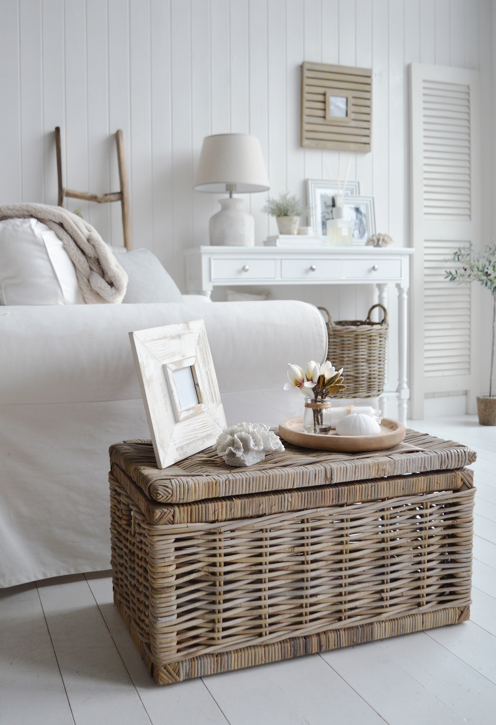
Question: farther from camera: the table lamp or the small white coral ornament @ (246, 444)?
Answer: table lamp

Question: Need depth of the wicker basket with handle from the camera. Answer in m.
Answer: 4.53

Question: Roughly how far is the table lamp @ (232, 178) from the wooden round tray @ (342, 441) in the actual scene (m)?
Answer: 2.31

